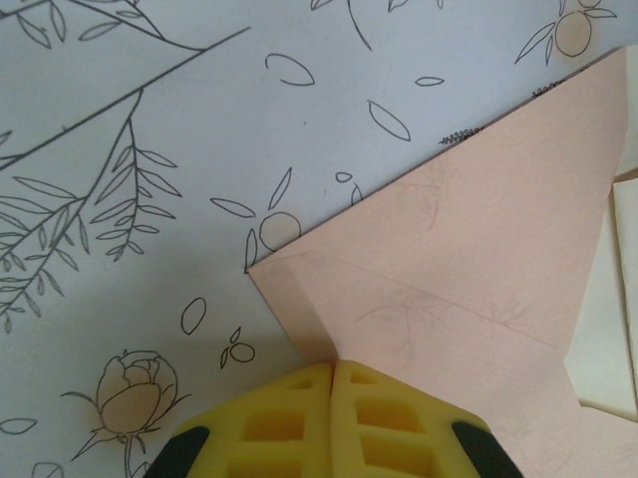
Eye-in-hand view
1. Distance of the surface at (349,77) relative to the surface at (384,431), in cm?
6.9 cm
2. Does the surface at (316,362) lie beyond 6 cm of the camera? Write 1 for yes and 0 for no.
1
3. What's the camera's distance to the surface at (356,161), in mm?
87 mm
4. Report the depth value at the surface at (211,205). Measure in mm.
80 mm
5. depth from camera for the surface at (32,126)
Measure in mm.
69 mm
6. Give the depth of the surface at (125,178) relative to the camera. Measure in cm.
7.5 cm
